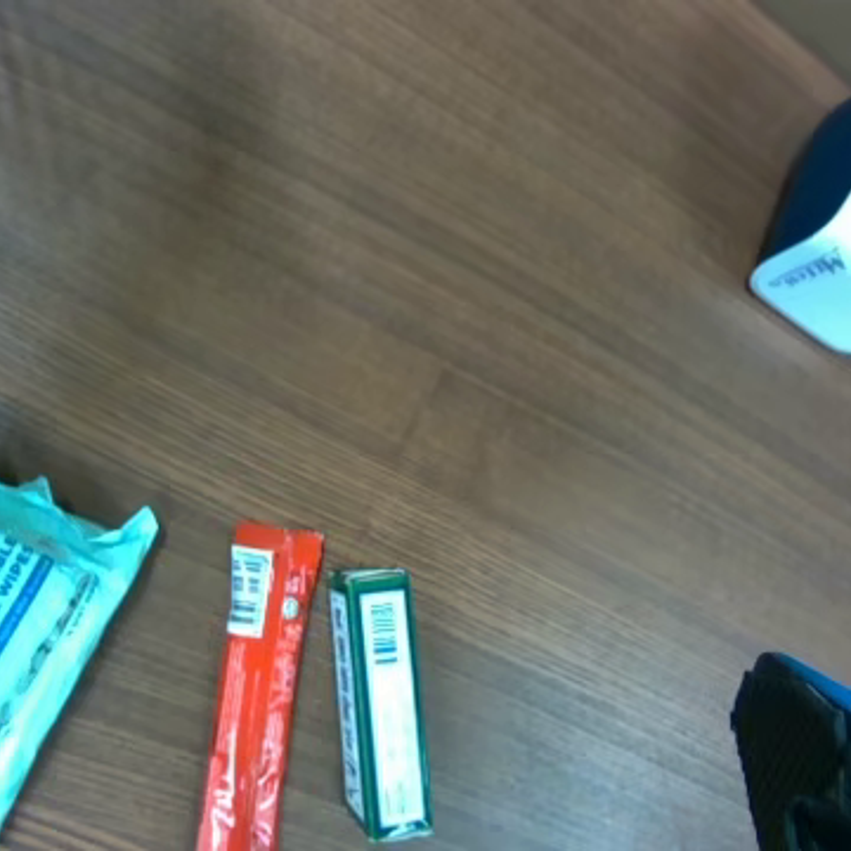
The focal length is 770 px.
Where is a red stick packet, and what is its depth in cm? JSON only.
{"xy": [277, 556], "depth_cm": 29.6}
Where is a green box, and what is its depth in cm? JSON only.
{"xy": [388, 788], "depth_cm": 27.3}
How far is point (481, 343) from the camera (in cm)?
34.6
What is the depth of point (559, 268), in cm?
36.5
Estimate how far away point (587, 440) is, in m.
0.36
